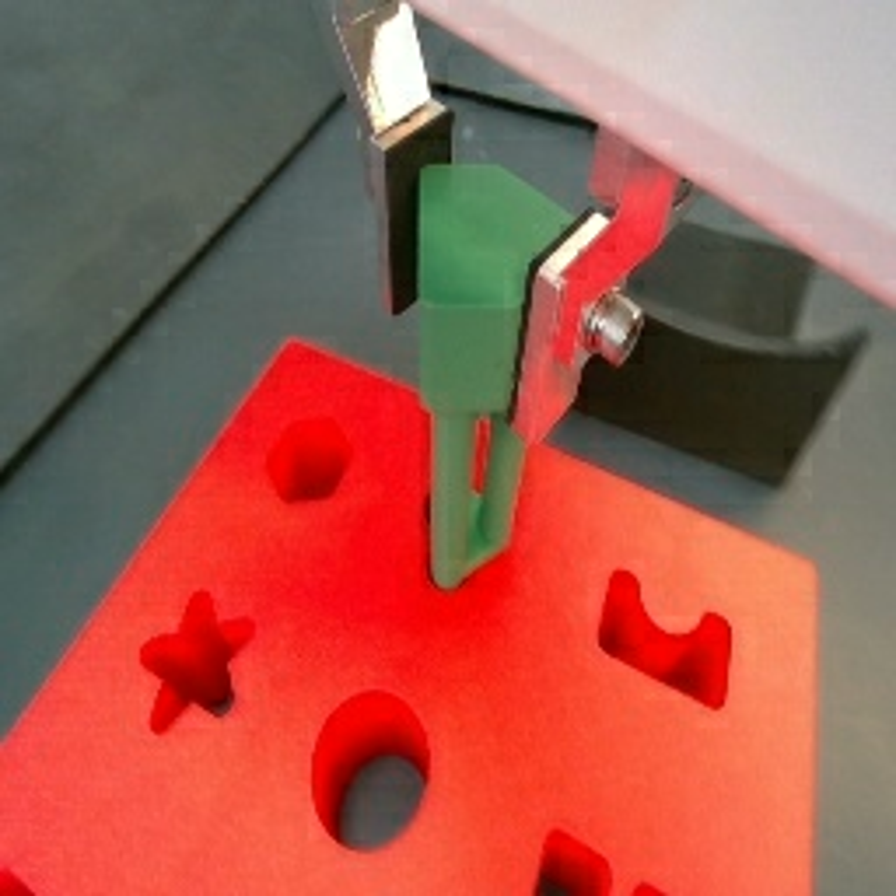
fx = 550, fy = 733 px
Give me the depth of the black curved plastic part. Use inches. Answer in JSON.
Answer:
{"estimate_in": 10}
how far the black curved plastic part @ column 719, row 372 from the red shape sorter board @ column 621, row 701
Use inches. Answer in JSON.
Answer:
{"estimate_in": 5}
